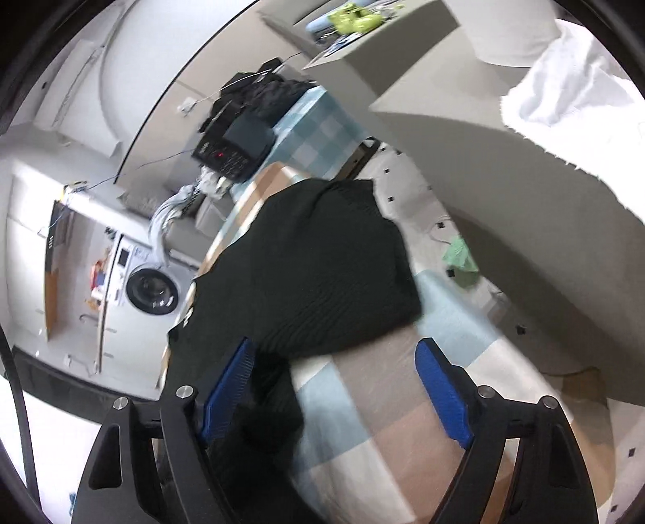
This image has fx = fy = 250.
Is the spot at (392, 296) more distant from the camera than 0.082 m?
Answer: yes
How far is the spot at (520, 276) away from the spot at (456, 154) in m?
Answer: ~0.185 m
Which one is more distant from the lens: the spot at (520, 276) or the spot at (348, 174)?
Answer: the spot at (348, 174)
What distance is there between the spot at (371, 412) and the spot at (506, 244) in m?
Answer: ~0.199 m
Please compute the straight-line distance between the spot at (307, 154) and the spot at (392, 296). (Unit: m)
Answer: ~0.853 m
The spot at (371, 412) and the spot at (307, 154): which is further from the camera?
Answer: the spot at (307, 154)
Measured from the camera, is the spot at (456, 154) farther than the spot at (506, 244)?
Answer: no
